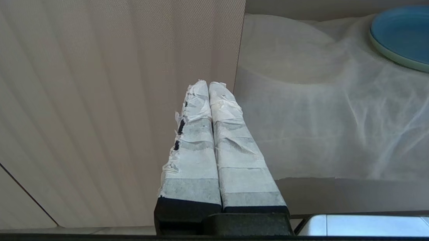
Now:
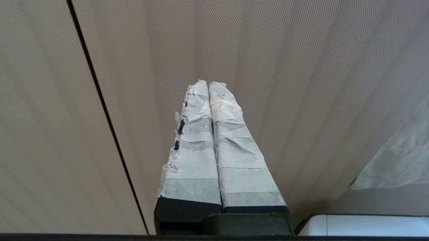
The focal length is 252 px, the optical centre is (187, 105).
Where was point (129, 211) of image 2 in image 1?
[16, 191]
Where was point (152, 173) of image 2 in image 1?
[10, 153]
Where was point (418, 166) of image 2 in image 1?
[283, 160]
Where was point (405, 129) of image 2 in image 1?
[252, 122]
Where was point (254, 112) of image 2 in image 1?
[66, 97]
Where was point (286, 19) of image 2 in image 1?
[35, 7]
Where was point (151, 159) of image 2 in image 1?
out of view
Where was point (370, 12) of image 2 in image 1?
[114, 2]
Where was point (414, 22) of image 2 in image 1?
[166, 12]
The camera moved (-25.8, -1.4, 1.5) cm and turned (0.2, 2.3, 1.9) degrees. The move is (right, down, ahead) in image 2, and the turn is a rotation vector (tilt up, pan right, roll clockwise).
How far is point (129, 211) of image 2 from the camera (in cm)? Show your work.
In image 1: (16, 191)
Lens distortion: small
Corrected for the turn = (16, 191) rotated by (-0.2, -2.3, -1.9) degrees = (4, 200)
Disparity in x = 4 - 129 = -125 px
Pixels from centre = 4 - 187 = -183 px
Depth = (focal length * move right - pixels from centre * move ahead) / disparity = (252 * (-25.8) - (-183) * 1.5) / (-125) = (-6501.6 - (-274.5)) / (-125) = -6227.1 / (-125) = 49.8 cm
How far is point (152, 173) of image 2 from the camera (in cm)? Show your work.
In image 1: (10, 153)
Lens distortion: small
Corrected for the turn = (10, 153) rotated by (-0.2, -2.3, -1.9) degrees = (-4, 162)
Disparity in x = -4 - 152 = -156 px
Pixels from centre = -4 - 187 = -191 px
Depth = (focal length * move right - pixels from centre * move ahead) / disparity = (252 * (-25.8) - (-191) * 1.5) / (-156) = (-6501.6 - (-286.5)) / (-156) = -6215.1 / (-156) = 39.8 cm
